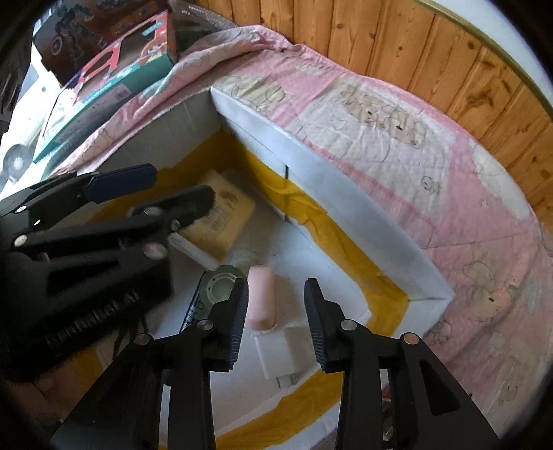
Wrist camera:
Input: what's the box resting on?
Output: It's sitting on a pink and white patterned cloth.
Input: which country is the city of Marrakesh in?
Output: Marrakesh is in Morocco.
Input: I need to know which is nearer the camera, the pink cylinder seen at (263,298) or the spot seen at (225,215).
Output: It looks like the pink cylinder is nearer.
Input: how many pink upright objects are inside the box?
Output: There is one.
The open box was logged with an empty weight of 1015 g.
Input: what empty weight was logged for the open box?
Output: The open box's logged empty weight is 1015 g.
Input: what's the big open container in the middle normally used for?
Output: holding and storing items
